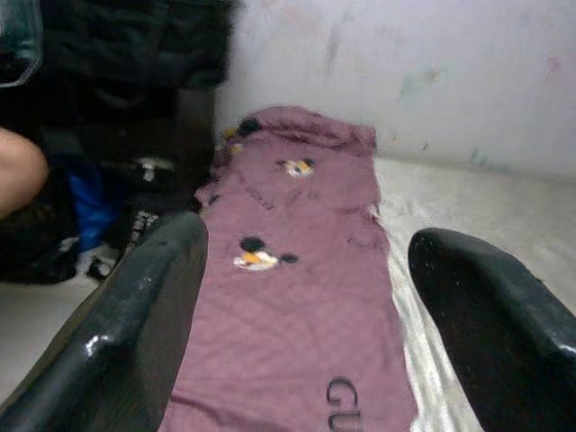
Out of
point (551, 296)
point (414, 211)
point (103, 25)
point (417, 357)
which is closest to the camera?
point (551, 296)

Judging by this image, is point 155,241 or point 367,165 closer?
point 155,241

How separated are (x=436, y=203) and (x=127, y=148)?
923 mm

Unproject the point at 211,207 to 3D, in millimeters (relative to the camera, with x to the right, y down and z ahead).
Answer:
(-194, -21, 902)

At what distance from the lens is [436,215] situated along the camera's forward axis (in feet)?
3.355

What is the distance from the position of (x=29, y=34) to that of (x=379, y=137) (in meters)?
1.092

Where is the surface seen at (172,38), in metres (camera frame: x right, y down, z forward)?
(-0.282, -0.428, 0.873)

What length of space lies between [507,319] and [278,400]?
1.541ft

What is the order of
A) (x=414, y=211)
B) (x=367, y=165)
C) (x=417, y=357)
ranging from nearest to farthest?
(x=417, y=357), (x=414, y=211), (x=367, y=165)

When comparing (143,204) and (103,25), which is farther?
(143,204)

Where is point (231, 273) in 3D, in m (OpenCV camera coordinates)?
(-0.110, 0.109, 0.693)

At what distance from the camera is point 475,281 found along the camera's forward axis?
0.072m

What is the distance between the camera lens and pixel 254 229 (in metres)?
0.831

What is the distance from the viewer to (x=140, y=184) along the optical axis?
3.674 ft

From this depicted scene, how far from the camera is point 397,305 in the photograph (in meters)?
0.686

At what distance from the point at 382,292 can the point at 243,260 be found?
27.9cm

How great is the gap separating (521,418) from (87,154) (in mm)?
1205

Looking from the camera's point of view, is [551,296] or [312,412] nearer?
[551,296]

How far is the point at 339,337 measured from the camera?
0.575 metres

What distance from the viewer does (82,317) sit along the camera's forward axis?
5.8 centimetres

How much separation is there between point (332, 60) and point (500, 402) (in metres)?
1.329

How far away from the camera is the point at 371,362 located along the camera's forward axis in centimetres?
53.7

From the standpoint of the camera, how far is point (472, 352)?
73mm
